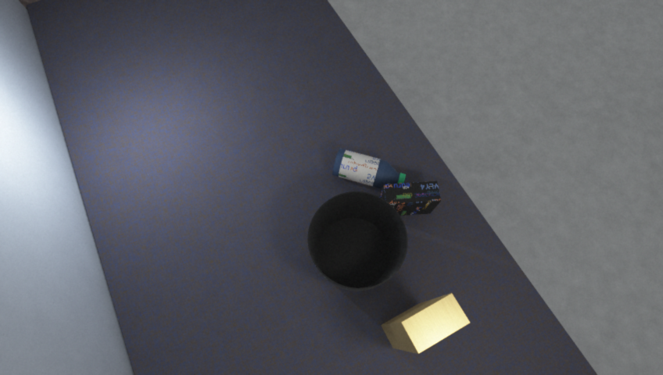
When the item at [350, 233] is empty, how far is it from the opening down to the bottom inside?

12.8 cm

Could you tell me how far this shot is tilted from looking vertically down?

22°

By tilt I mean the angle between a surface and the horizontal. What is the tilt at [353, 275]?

0°

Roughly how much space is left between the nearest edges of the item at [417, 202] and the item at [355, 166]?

1.5 cm

